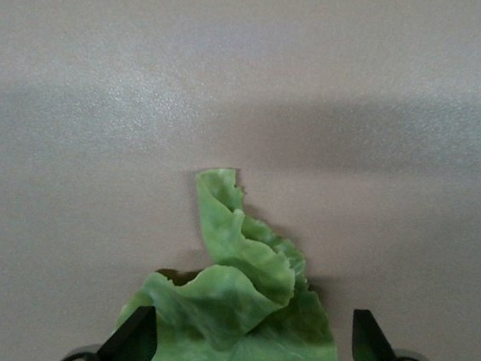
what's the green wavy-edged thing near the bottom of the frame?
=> It looks like a piece of lettuce.
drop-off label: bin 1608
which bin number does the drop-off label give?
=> Bin 1608
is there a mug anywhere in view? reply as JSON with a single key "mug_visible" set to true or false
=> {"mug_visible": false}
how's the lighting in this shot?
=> Dim, with soft glare on the surface
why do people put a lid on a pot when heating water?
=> A lid keeps the heat and steam in, so the water boils faster.
